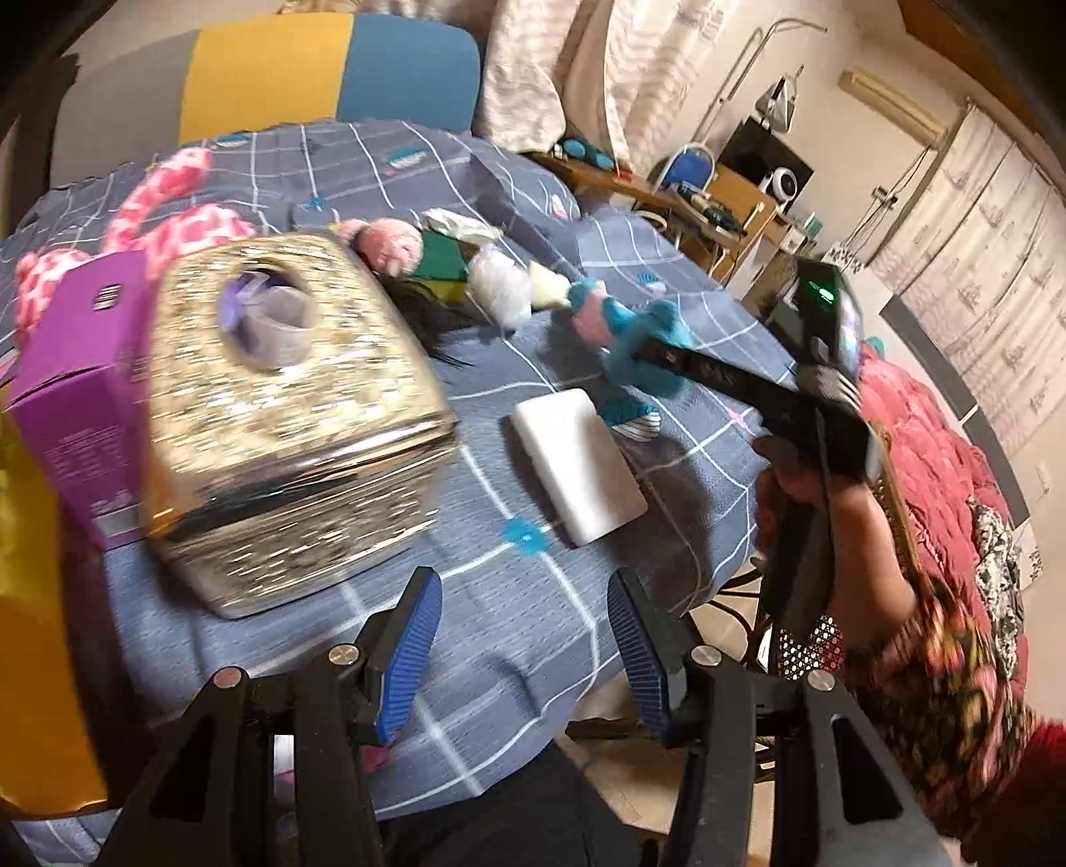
Seen from the wrist camera, is moving the ornate gold tissue box seen at (287, 414) toward the flat white rectangular block seen at (577, 461) a move to the right or to the left? Answer: right
would the flat white rectangular block seen at (577, 461) travel farther from the camera or closer to it on its way to the ornate gold tissue box seen at (287, 414)? Answer: closer
